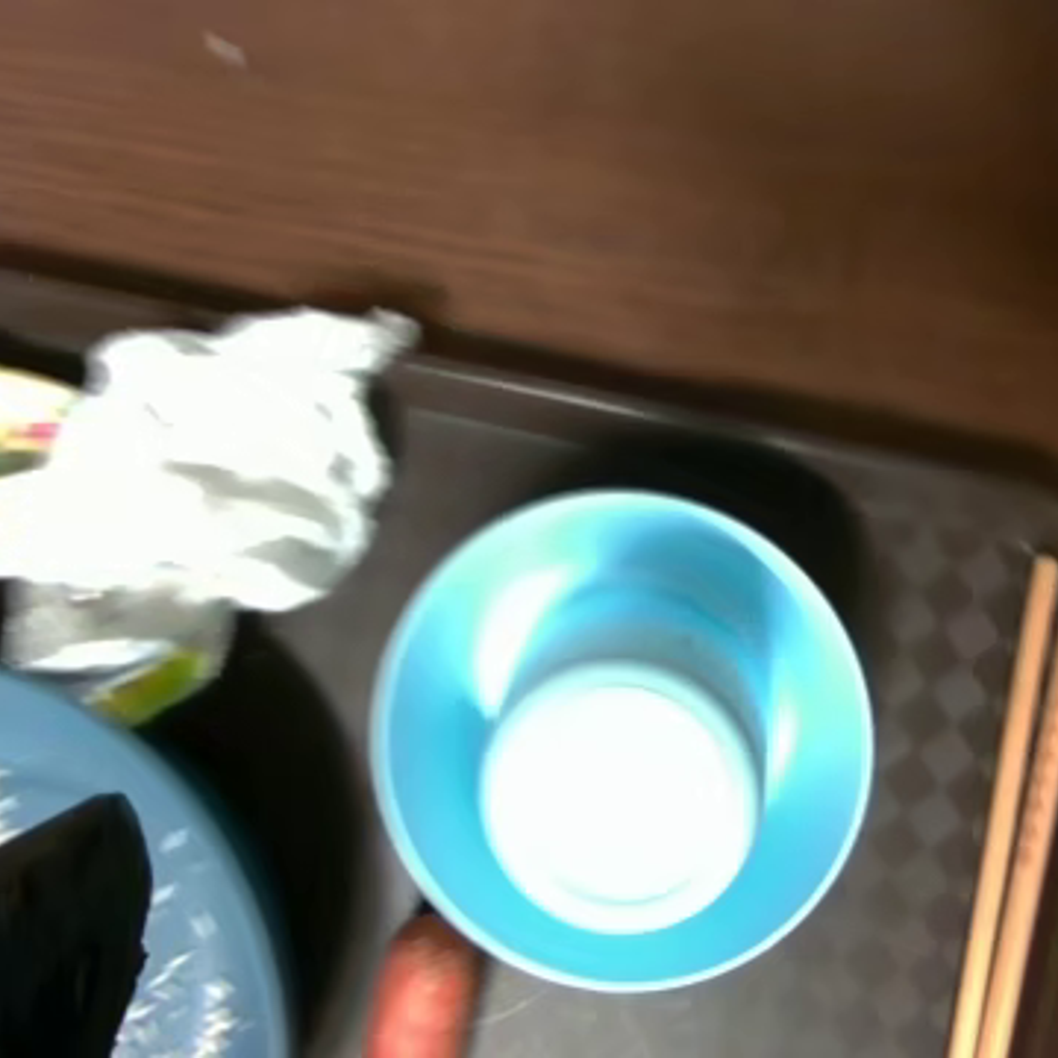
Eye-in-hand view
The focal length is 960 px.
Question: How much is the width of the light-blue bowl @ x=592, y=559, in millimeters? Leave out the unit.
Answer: 120

